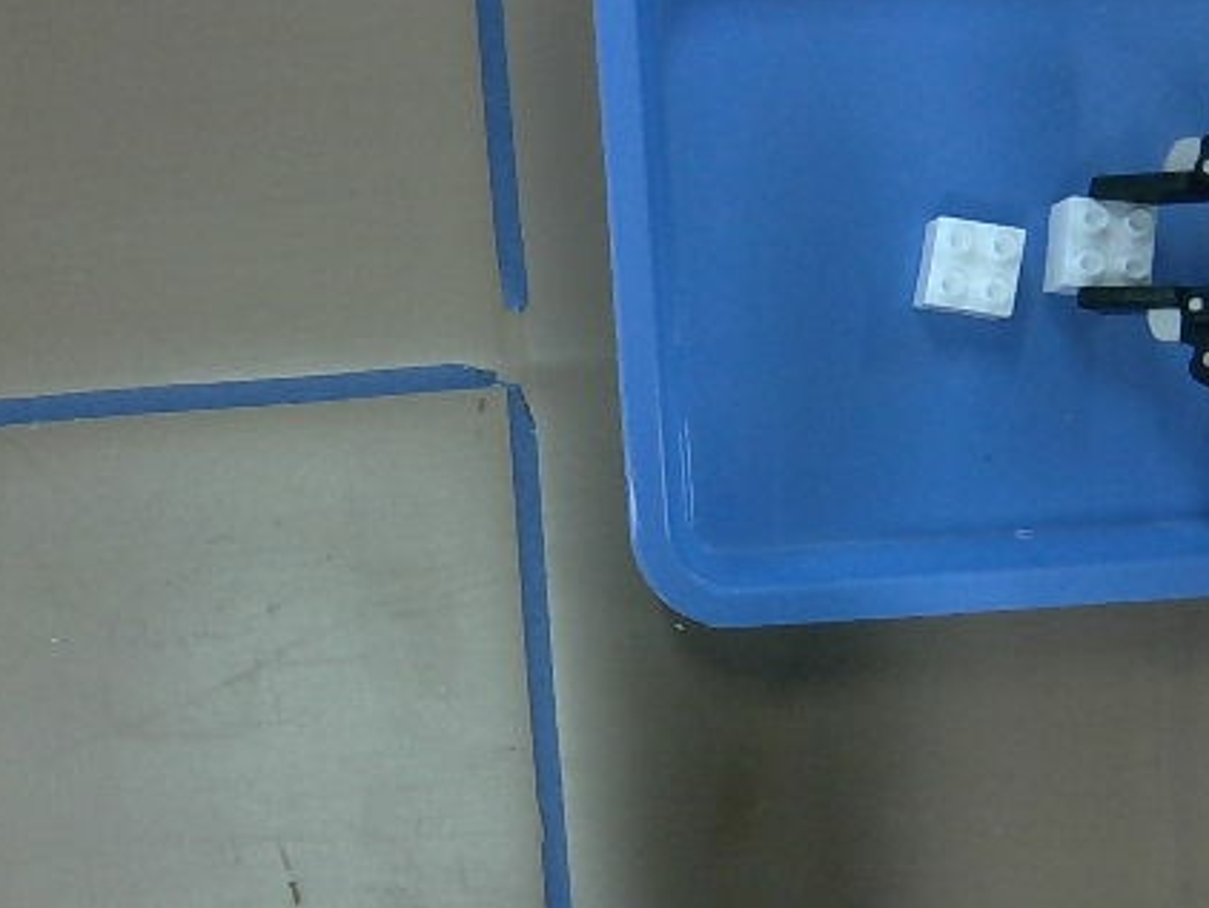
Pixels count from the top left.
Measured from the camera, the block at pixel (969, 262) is 47.9 centimetres away.
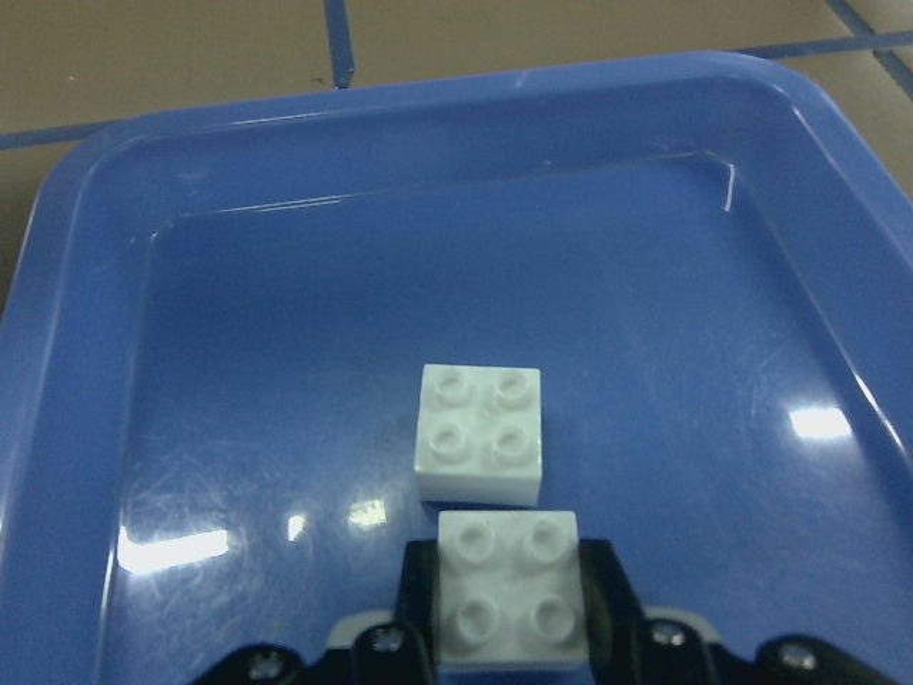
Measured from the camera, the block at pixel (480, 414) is 17.2 centimetres away.
